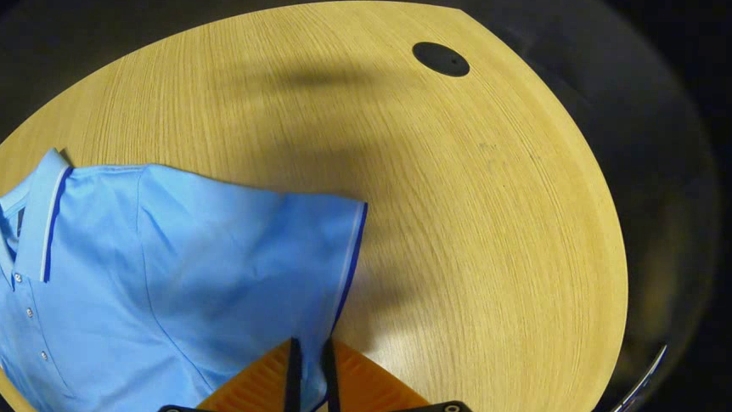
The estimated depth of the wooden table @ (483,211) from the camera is 0.162 m.
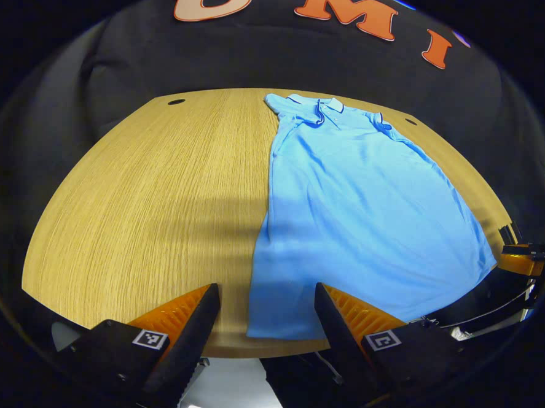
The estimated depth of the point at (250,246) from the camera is 0.186 m.
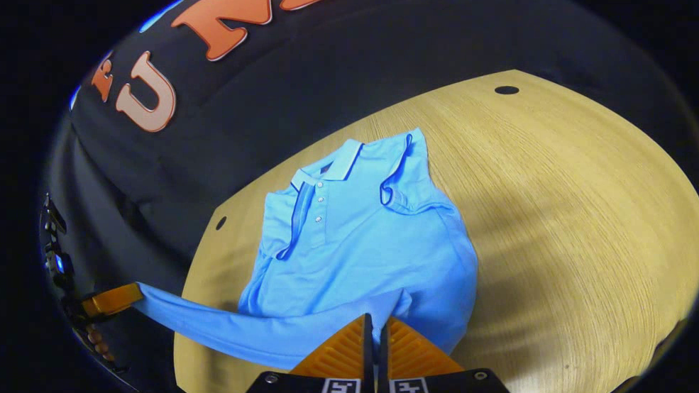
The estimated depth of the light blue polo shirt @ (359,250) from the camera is 0.245 m.
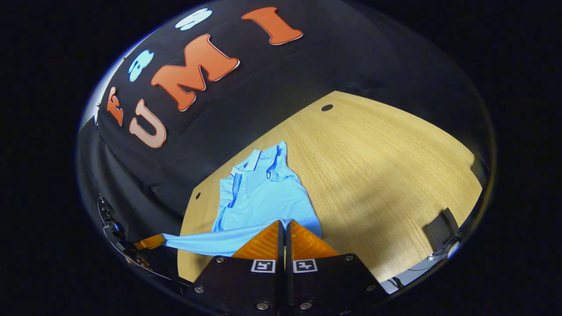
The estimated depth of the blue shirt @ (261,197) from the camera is 0.360 m.
